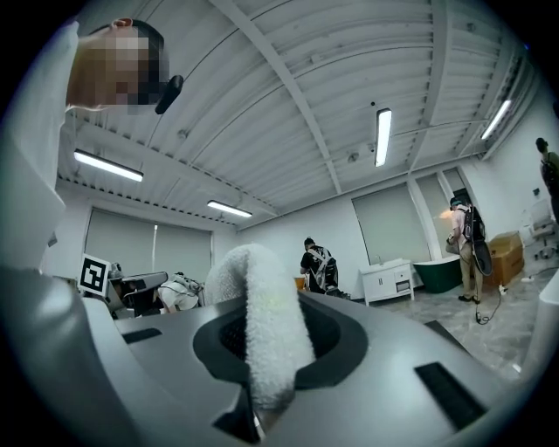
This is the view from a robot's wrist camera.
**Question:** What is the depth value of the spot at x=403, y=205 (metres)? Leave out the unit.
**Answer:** 2.55

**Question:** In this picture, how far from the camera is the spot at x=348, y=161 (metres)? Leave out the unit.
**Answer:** 1.83

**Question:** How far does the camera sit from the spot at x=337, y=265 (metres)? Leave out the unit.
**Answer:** 3.06

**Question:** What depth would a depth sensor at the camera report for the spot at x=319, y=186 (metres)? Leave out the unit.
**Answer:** 3.15

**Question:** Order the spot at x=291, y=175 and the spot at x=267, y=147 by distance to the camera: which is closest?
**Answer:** spot at x=267, y=147

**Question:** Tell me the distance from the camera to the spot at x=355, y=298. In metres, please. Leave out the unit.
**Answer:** 2.68

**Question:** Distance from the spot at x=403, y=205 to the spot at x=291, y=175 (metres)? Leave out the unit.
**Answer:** 2.83

